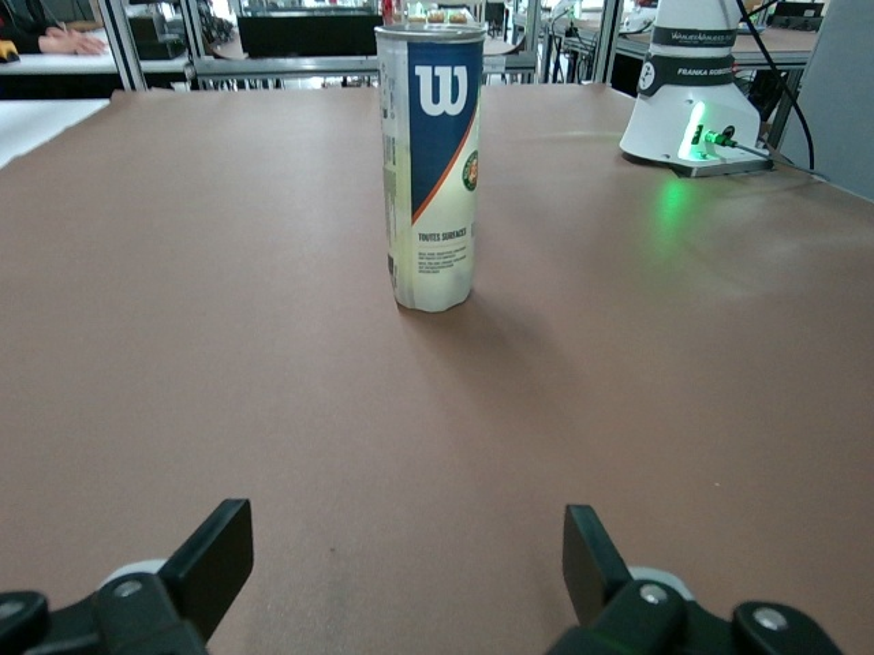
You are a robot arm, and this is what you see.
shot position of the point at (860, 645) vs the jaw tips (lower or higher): Lower.
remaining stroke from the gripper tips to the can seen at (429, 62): 19.5 cm.
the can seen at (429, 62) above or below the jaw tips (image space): Above.
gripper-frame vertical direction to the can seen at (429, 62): Up.
